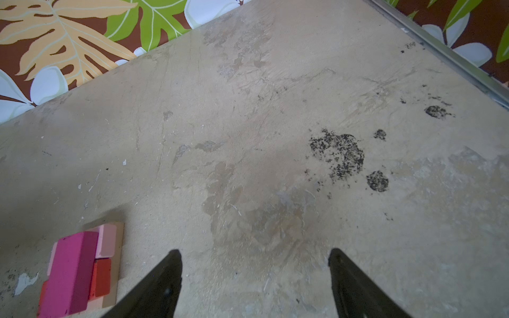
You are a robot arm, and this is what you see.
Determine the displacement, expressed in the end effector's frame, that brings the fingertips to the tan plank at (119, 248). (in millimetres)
In the end effector's own frame, reaching the tan plank at (119, 248) takes a move of 147 millimetres to the left, 85 millimetres down and 75 millimetres forward.

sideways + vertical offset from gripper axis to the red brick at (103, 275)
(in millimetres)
The sideways and vertical offset from the gripper's axis to the red brick at (103, 275) is 142 millimetres to the left and 84 millimetres down.

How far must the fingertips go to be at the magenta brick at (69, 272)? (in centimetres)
approx 17.6 centimetres

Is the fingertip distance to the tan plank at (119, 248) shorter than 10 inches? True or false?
true

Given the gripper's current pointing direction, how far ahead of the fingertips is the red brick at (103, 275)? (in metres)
Still 0.045 metres.

